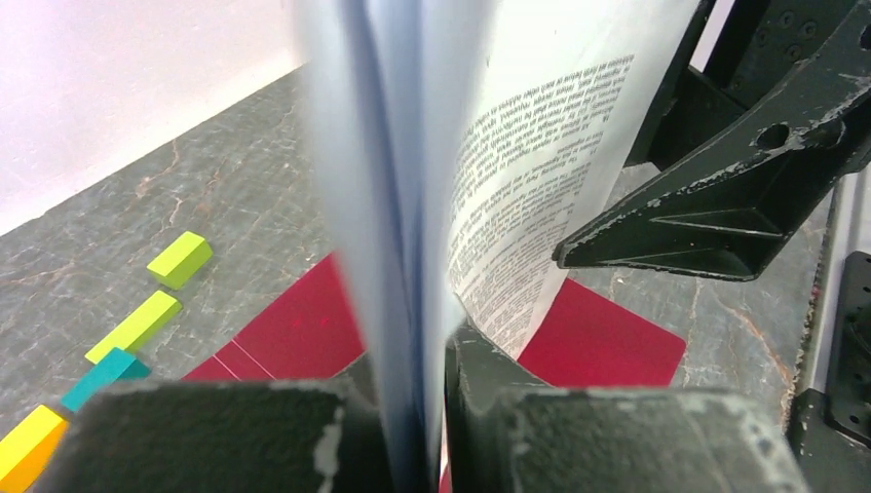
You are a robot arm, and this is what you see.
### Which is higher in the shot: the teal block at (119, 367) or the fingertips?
The fingertips.

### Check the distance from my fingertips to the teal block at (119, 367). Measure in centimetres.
32.5cm.

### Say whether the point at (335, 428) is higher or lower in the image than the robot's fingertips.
Lower.

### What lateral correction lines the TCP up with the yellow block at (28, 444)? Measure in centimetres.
Left 28.6cm.

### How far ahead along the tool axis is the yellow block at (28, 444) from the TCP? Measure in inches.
0.4in.

